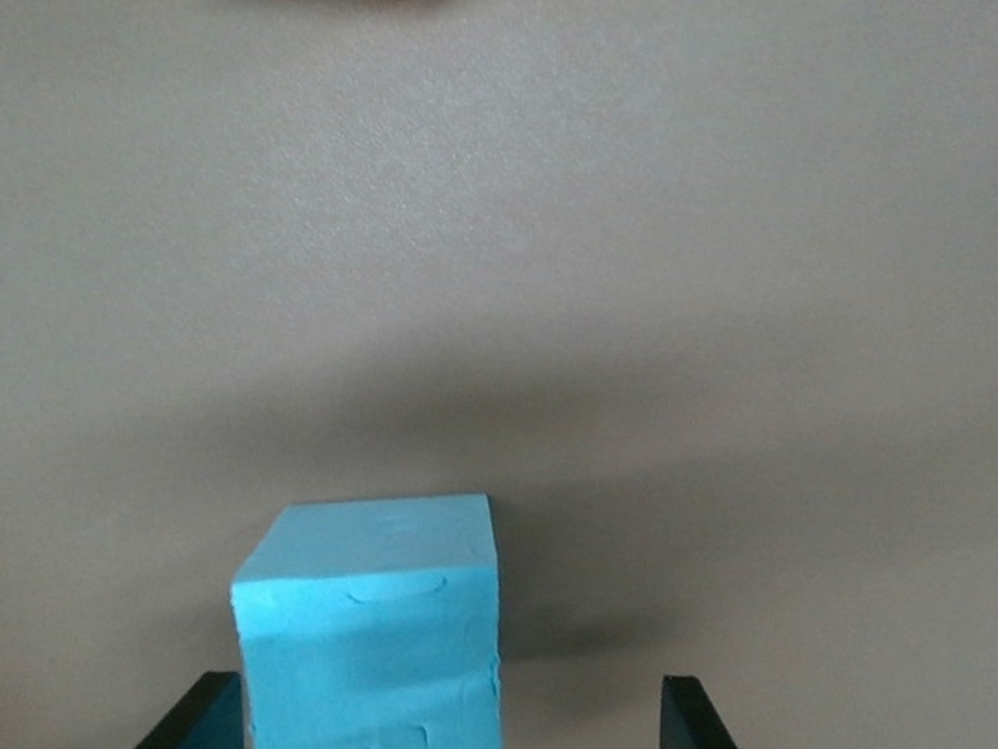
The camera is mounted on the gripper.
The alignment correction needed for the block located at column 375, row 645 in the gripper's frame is 18 mm left and 11 mm up.
